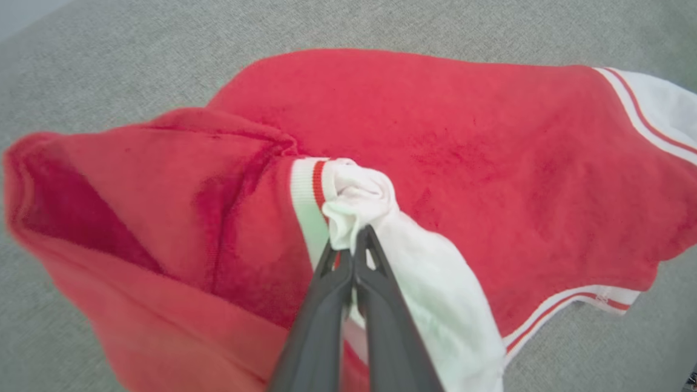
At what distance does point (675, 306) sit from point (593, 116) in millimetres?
134

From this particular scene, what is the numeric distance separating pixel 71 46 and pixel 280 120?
0.149 meters

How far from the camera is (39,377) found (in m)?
0.133

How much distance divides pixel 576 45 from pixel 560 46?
1.5cm

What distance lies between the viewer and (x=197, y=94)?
0.536ft

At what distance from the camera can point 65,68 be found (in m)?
0.170

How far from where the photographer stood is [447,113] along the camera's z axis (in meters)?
0.154

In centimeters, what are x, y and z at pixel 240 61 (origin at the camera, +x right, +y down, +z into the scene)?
(-6.3, -7.8, 16.9)

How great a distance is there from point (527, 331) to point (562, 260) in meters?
0.043

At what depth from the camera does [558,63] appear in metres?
0.184

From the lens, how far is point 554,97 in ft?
0.543

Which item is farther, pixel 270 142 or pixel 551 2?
pixel 551 2

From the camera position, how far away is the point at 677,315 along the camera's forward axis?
0.174m

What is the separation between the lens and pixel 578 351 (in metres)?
0.161

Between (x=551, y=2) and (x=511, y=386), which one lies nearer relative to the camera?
(x=511, y=386)

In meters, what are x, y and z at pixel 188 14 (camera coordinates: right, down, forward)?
(-0.101, -0.113, 0.179)

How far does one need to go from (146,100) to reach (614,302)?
288mm

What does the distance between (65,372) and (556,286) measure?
0.249 metres

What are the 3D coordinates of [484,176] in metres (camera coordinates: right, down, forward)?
(0.075, -0.011, 0.161)

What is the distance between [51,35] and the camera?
0.584 feet
